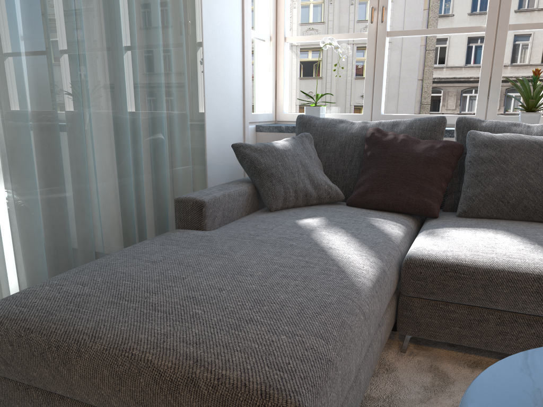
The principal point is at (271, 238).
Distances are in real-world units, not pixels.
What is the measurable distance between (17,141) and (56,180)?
0.65 ft

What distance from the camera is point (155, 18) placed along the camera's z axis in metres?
2.07

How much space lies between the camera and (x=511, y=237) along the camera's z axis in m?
1.83

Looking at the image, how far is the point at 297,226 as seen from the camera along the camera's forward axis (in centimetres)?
196

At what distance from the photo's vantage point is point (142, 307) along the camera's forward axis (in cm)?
119

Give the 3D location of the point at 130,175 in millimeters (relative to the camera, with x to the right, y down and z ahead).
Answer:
(-612, -276, 2037)

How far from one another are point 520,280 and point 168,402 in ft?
3.97

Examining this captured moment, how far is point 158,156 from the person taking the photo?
2.20 m

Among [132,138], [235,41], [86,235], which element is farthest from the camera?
[235,41]

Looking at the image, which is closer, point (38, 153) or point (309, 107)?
point (38, 153)

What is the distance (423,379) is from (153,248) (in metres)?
1.05

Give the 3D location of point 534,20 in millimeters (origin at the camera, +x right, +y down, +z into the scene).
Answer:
(26633, -22101, 47436)

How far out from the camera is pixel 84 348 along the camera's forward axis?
106cm

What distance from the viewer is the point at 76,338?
108 centimetres

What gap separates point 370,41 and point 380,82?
26 centimetres

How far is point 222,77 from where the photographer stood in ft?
8.69

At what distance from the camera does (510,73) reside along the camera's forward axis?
49785 millimetres

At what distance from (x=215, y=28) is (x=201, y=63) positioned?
238 mm

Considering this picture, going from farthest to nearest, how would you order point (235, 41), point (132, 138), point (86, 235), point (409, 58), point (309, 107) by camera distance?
point (409, 58), point (309, 107), point (235, 41), point (132, 138), point (86, 235)

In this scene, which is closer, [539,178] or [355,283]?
[355,283]

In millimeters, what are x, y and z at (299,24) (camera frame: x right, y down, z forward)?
(3508, -26997, 59092)

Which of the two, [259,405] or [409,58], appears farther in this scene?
[409,58]

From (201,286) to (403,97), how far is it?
59103 mm
